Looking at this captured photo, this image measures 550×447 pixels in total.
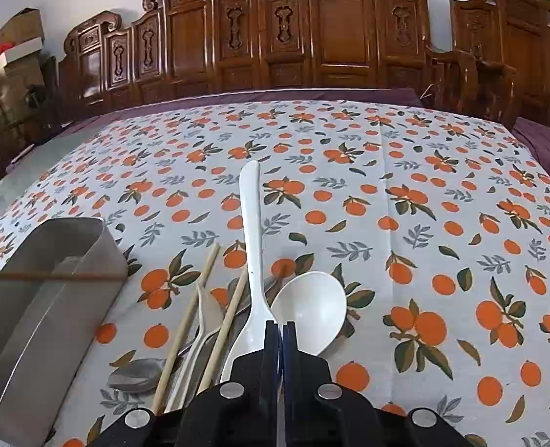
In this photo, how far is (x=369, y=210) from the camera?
28.9 centimetres

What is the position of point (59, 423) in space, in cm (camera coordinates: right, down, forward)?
(-16.0, 13.9, 13.9)

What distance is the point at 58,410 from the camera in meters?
0.15

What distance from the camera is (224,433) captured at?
6.1 cm

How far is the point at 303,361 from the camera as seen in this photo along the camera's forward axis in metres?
0.09

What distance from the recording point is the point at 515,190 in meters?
0.30

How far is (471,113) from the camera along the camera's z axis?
579 millimetres

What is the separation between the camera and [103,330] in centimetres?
20.7

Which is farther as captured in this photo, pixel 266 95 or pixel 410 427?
pixel 266 95

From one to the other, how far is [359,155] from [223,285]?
0.26m

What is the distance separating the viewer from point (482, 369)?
0.483ft

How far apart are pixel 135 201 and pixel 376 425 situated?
373 mm

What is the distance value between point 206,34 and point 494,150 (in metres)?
1.28

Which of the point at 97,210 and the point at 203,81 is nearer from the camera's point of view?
the point at 97,210

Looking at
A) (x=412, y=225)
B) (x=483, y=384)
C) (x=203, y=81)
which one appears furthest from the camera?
(x=203, y=81)

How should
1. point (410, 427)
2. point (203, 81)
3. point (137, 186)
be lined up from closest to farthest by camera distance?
point (410, 427)
point (137, 186)
point (203, 81)

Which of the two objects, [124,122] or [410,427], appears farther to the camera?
[124,122]

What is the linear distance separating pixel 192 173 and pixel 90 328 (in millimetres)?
250

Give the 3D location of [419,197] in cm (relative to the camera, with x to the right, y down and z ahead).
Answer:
(15.7, -3.2, 30.1)

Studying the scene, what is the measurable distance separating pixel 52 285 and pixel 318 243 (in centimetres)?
27.9

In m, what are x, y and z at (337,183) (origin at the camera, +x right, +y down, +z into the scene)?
(0.070, -0.045, 0.334)

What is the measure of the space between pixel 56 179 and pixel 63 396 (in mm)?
498

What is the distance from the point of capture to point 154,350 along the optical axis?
0.19 m
